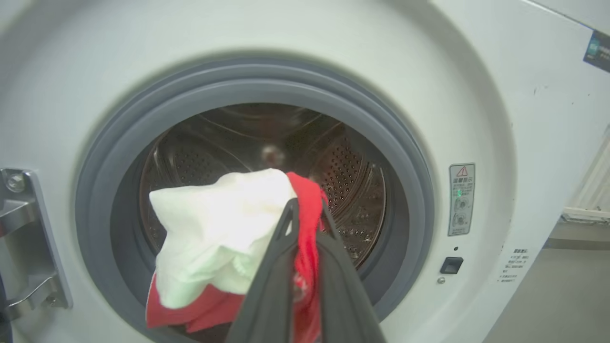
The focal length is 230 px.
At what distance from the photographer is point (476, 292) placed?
26.1 cm

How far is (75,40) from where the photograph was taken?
5.27 inches

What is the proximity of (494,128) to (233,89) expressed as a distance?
0.698 feet

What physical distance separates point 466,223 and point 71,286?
389mm

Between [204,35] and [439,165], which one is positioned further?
[439,165]

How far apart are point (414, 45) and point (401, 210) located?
15.0cm

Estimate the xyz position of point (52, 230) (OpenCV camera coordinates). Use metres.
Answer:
(-0.206, 0.038, 0.179)

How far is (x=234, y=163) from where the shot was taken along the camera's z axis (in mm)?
537

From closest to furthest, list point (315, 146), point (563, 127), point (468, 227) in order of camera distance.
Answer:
point (563, 127)
point (468, 227)
point (315, 146)

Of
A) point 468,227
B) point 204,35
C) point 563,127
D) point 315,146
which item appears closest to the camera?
point 204,35

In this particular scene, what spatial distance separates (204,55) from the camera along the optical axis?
0.150 metres

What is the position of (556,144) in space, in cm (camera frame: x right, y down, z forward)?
(22.4, -3.6, 19.5)

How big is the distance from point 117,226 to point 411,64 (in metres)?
0.279

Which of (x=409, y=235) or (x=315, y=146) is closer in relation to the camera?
(x=409, y=235)

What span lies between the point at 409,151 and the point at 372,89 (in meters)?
0.062

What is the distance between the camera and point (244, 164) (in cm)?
54.0

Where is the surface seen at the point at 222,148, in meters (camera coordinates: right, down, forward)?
(-0.187, -0.081, 0.520)

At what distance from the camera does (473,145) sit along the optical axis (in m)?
0.202

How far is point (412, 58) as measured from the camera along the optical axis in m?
0.166

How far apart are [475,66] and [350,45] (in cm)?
9.5

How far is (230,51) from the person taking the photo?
0.496ft

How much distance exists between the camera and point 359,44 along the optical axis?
0.519ft

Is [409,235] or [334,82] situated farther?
[409,235]
